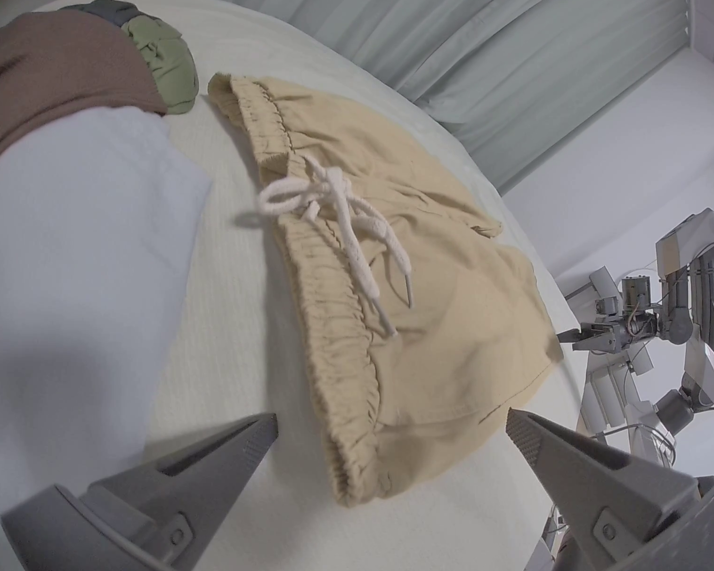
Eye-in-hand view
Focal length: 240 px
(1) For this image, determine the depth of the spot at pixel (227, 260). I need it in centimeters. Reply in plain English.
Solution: The distance between the lens and the spot at pixel (227, 260) is 12 cm.
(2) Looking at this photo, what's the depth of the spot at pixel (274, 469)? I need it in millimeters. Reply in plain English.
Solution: The camera sees the spot at pixel (274, 469) at a depth of 77 mm.
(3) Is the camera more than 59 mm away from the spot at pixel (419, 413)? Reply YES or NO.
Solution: YES.
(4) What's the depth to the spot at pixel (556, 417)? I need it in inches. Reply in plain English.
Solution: The spot at pixel (556, 417) has a depth from the camera of 10 in.
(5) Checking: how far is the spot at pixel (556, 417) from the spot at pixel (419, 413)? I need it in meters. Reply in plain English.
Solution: The distance of the spot at pixel (556, 417) from the spot at pixel (419, 413) is about 0.31 m.
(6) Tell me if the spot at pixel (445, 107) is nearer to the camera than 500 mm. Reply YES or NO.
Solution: NO.
